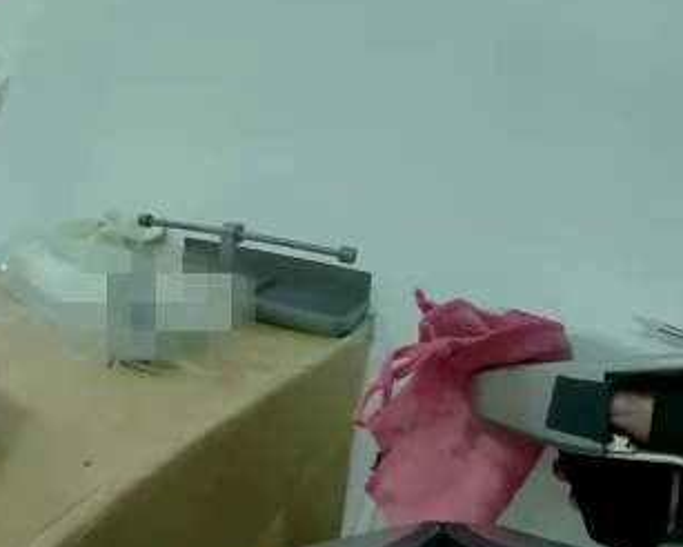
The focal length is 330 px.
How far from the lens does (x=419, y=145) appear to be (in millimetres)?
406

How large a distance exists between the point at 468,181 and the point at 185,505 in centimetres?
39.9

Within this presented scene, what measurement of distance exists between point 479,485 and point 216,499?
0.429 ft

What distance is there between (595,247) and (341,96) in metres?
0.370

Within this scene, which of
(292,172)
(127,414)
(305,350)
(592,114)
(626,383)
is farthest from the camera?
(292,172)

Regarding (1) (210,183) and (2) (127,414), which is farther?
(1) (210,183)

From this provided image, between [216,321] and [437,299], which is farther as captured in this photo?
[437,299]

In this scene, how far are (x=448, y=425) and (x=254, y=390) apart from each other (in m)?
0.117

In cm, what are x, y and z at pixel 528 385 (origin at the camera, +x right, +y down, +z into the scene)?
(6.9, 4.1, 10.7)

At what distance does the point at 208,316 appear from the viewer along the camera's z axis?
303mm

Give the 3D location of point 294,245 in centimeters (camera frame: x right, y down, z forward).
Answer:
(-4.9, -3.0, 37.1)

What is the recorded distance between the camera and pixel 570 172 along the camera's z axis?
0.342 meters

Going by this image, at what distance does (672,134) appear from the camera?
29.2 cm

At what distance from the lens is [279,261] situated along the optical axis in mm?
464

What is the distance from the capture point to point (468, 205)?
1.264 ft

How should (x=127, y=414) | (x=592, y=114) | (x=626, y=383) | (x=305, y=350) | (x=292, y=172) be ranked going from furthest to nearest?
(x=292, y=172) → (x=592, y=114) → (x=305, y=350) → (x=127, y=414) → (x=626, y=383)

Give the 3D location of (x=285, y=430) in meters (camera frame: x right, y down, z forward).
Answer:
(-0.043, 0.106, 0.220)

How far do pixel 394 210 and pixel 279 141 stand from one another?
0.188 meters

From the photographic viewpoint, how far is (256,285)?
0.440 meters

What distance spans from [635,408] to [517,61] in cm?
44.2

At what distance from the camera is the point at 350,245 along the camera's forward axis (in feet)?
1.430

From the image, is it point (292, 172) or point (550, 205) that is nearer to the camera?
point (550, 205)

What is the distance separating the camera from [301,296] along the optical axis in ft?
1.363
